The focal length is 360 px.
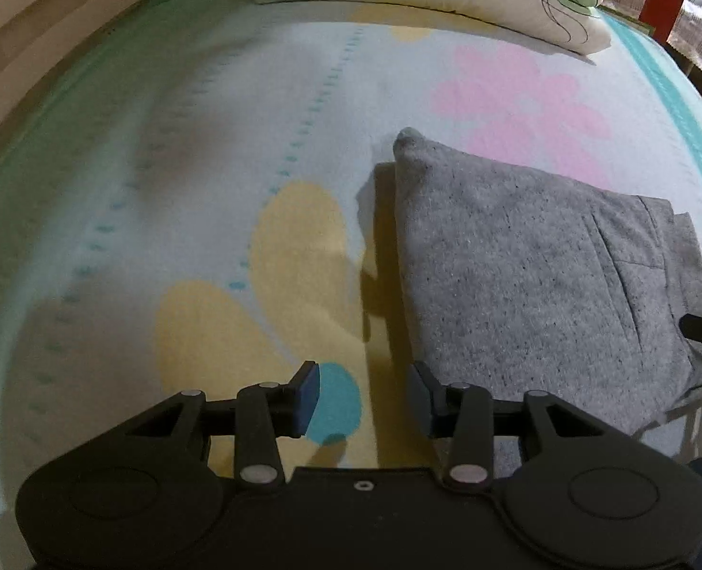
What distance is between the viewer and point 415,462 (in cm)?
19.0

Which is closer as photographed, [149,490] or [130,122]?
[149,490]

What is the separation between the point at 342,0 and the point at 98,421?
70.6cm

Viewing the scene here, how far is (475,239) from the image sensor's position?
0.213 metres

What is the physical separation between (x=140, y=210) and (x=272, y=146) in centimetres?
13.8

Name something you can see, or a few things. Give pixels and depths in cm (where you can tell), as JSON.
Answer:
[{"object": "red post", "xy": [666, 4]}, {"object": "flowered bedsheet", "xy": [219, 142], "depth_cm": 31.8}, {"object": "grey speckled pants", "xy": [528, 271], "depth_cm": 20.4}]

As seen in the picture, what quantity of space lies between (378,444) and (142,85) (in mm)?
538

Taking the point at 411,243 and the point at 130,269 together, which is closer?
the point at 411,243

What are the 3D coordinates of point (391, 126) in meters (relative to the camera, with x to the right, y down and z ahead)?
(0.039, -0.157, 0.324)

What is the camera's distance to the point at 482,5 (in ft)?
1.430

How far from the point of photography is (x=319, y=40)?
1.378 ft

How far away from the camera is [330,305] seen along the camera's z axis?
240 mm

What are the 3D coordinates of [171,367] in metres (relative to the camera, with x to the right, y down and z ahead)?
(-0.123, 0.056, 0.218)

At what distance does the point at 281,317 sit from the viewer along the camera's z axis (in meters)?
0.236

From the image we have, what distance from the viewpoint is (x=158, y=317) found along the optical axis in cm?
23.4

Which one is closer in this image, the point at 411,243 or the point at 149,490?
the point at 149,490

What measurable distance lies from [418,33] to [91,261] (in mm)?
517

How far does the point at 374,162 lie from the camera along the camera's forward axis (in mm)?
301
